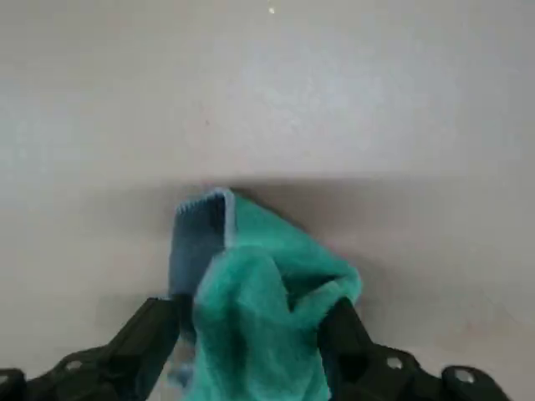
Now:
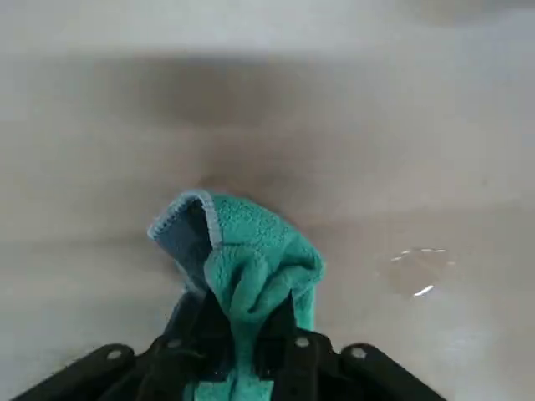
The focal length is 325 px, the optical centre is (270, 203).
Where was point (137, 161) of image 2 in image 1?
[373, 268]
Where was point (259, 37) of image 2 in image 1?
[501, 146]
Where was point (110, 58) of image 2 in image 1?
[363, 175]
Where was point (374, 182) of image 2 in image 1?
out of view
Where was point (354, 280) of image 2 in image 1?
out of view
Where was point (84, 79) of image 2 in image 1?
[336, 194]
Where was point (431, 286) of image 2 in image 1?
out of view
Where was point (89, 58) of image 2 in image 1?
[345, 176]
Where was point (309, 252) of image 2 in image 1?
moved
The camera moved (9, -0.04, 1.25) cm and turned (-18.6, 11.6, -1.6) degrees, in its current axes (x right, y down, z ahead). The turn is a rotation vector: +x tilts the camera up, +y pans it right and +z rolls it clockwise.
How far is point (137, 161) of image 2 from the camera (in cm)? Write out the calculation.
Same point in image 1: (373, 268)
Lens distortion: small
Without the rotation = (373, 268) rotated by (18.6, -11.6, 1.6) degrees = (302, 162)
Parallax in x = 302 - 137 = 165 px
Pixels from centre = 302 - 270 = 32 px
Depth = (focal length * move right - pixels from centre * move ahead) / parallax = (325 * 9 - 32 * 1.25) / 165 = (2925 - 40) / 165 = 2885 / 165 = 17.5 cm
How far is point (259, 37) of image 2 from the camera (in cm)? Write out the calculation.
Same point in image 1: (501, 146)
Lens distortion: small
Without the rotation = (501, 146) rotated by (18.6, -11.6, 1.6) degrees = (434, 46)
Parallax in x = 434 - 259 = 175 px
Pixels from centre = 434 - 270 = 164 px
Depth = (focal length * move right - pixels from centre * move ahead) / parallax = (325 * 9 - 164 * 1.25) / 175 = (2925 - 205) / 175 = 2720 / 175 = 15.5 cm
